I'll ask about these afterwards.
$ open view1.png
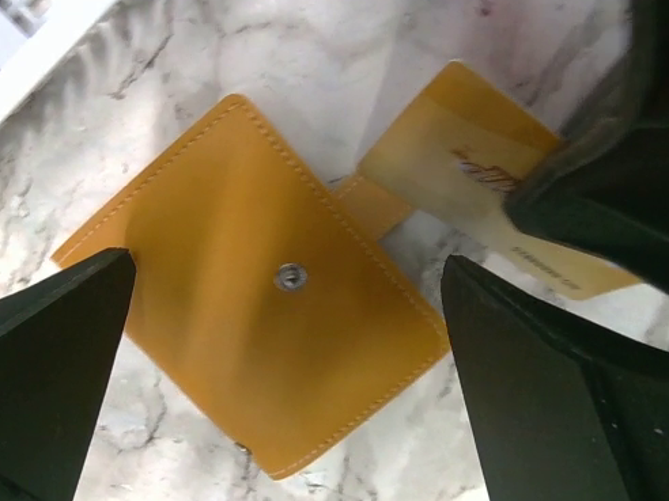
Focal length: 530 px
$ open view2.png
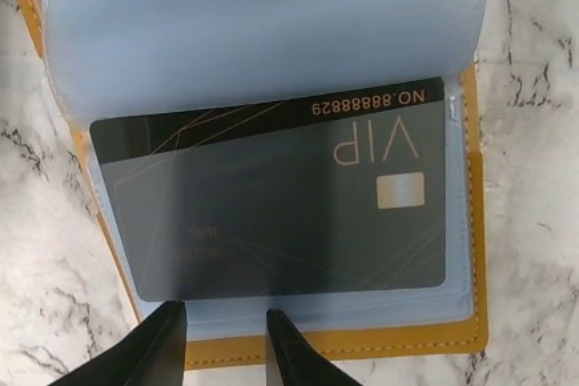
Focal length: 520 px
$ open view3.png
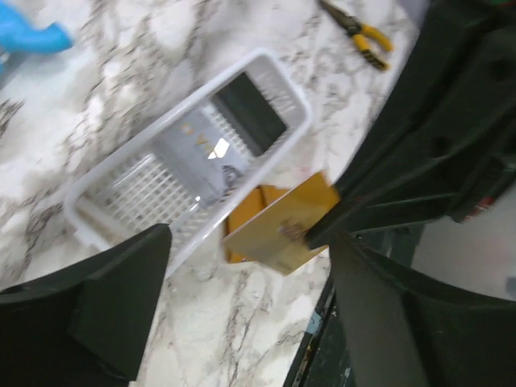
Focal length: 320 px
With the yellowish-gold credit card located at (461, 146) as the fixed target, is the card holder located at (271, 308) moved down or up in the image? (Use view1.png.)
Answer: Up.
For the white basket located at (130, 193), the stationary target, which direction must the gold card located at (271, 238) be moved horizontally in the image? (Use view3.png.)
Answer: Left.
